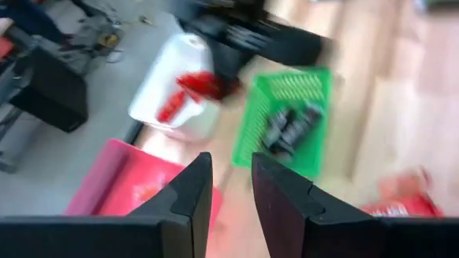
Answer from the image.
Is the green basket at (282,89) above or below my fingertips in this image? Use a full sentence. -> In the image, the green basket at (282,89) is above the fingertips.
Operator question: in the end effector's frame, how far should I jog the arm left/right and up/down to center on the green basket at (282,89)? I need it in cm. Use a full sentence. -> The sideways and vertical offset from the gripper's axis to the green basket at (282,89) is 10.4 centimeters to the right and 3.9 centimeters down.
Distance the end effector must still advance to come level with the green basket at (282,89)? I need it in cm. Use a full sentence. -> The green basket at (282,89) lies ahead of the gripper tips, along the gripper axis, by 29.5 centimeters.
